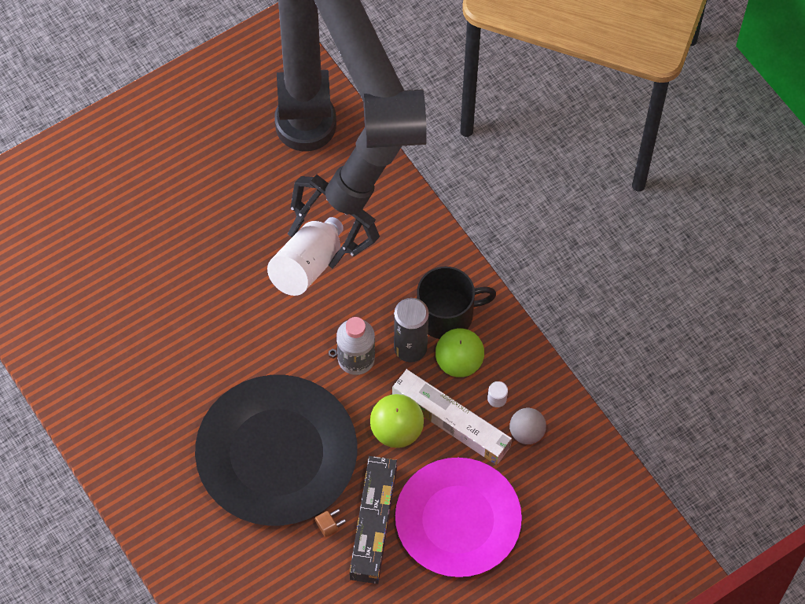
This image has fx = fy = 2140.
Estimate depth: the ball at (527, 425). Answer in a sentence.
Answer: Looking through the camera, the ball at (527, 425) is about 3.30 meters away.
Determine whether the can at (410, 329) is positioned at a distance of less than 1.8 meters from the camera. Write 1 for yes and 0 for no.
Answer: 0
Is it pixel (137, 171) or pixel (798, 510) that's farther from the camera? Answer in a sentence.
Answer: Looking at pixel (137, 171) and pixel (798, 510), the one further back is pixel (798, 510).
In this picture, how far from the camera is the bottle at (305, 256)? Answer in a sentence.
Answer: The camera sees the bottle at (305, 256) at a depth of 3.17 meters.
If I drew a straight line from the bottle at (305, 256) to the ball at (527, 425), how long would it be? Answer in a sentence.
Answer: From the bottle at (305, 256) to the ball at (527, 425) it is 0.44 meters.
